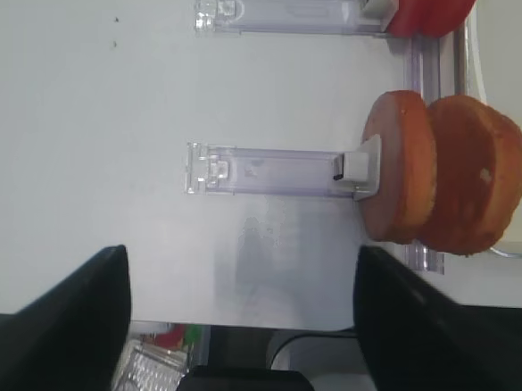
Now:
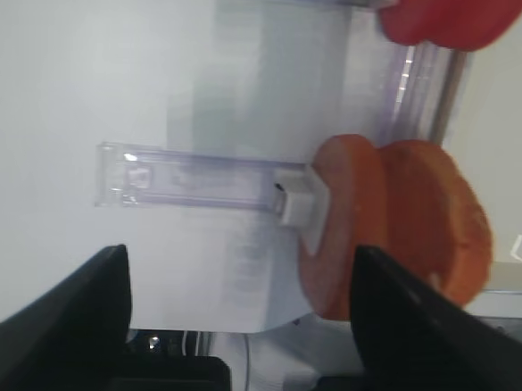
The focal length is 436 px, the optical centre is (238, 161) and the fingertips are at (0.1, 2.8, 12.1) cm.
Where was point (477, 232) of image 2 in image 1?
[507, 126]
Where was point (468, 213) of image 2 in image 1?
[495, 116]
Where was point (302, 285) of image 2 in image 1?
[364, 226]
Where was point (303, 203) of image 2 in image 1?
[360, 161]
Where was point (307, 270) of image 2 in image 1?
[370, 209]
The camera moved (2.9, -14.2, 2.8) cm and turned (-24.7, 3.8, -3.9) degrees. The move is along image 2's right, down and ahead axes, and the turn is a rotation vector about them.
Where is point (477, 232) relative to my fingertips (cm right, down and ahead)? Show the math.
Match in image 1: (507, 126)
Lens distortion: small
Corrected for the turn = (507, 126) rotated by (24.7, -3.8, 3.9) degrees = (508, -57)
Shift in y = -57 - 232 = -289 px
Pixels from centre = -57 - 161 = -218 px
Depth = (focal length * move down - pixels from centre * move ahead) / shift = (436 * (-14.2) - (-218) * 2.8) / (-289) = (-6191.2 - (-610.4)) / (-289) = -5580.8 / (-289) = 19.3 cm
Right of the camera = (x - centre x) * depth / focal length = (477 - 238) * 19.3 / 436 = 10.6 cm
Down from the camera = (y - centre y) * depth / focal length = (232 - 161) * 19.3 / 436 = 3.1 cm
From the fingertips = (right, down, depth) - fingertips = (10.6, 3.1, 19.3) - (0.1, 2.8, 12.1) = (10.5, 0.3, 7.2) cm
If I closed now, would that point be between the fingertips? no
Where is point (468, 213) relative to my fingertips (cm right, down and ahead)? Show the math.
Match in image 1: (495, 116)
Lens distortion: small
Corrected for the turn = (495, 116) rotated by (24.7, -3.8, 3.9) degrees = (499, -70)
Shift in y = -70 - 213 = -283 px
Pixels from centre = -70 - 161 = -231 px
Depth = (focal length * move down - pixels from centre * move ahead) / shift = (436 * (-14.2) - (-231) * 2.8) / (-283) = (-6191.2 - (-646.8)) / (-283) = -5544.4 / (-283) = 19.6 cm
Right of the camera = (x - centre x) * depth / focal length = (468 - 238) * 19.6 / 436 = 10.3 cm
Down from the camera = (y - centre y) * depth / focal length = (213 - 161) * 19.6 / 436 = 2.3 cm
From the fingertips = (right, down, depth) - fingertips = (10.3, 2.3, 19.6) - (0.1, 2.8, 12.1) = (10.2, -0.5, 7.5) cm
If I closed now, would that point be between the fingertips? no
